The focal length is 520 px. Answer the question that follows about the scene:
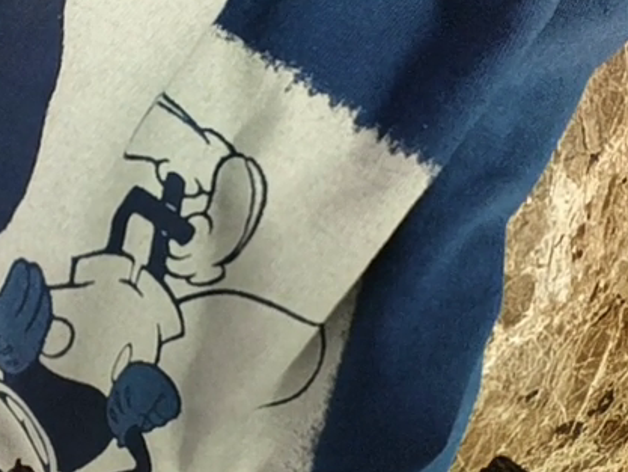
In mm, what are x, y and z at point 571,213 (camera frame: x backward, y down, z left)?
(-140, -6, -76)

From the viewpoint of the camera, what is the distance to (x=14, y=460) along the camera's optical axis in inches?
3.72

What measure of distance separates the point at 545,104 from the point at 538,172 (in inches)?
0.61

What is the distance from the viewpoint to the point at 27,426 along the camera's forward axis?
94 millimetres

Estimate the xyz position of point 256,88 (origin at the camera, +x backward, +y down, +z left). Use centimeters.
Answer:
(-9.7, -2.8, 1.1)

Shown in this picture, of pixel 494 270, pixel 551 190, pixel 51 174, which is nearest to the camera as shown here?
pixel 51 174

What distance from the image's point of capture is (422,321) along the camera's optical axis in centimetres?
10.2

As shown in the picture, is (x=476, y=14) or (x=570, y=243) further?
(x=570, y=243)

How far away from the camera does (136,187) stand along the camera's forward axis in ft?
0.309

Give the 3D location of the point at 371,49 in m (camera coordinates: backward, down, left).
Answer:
(-0.099, -0.037, -0.012)

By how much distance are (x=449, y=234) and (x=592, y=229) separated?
0.235 ft

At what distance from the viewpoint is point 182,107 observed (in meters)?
0.094

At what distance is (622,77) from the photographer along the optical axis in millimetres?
134

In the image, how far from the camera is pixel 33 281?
8.8 centimetres

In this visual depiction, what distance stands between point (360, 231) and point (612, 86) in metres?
0.099

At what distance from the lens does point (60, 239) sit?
0.287 ft

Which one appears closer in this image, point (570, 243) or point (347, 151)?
point (347, 151)

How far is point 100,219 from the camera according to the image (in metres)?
0.090

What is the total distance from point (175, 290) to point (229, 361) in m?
0.018

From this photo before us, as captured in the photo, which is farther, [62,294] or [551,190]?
[551,190]

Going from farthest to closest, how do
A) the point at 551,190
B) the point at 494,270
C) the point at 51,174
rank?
1. the point at 551,190
2. the point at 494,270
3. the point at 51,174

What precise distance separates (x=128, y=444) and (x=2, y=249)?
0.051 m

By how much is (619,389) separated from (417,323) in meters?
0.117
